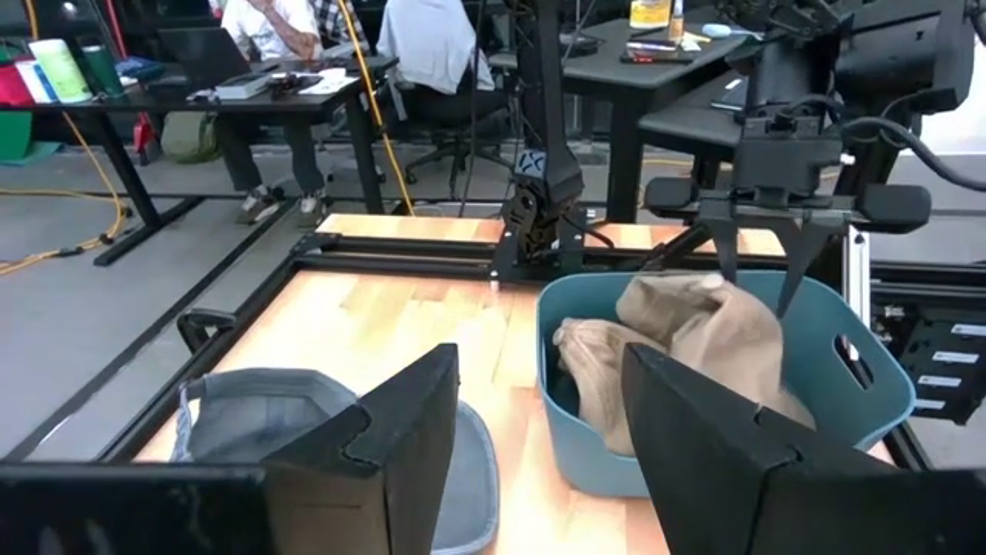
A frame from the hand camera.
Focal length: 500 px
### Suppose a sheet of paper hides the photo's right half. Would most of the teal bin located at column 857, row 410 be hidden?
yes

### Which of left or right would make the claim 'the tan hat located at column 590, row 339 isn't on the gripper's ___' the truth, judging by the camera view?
left

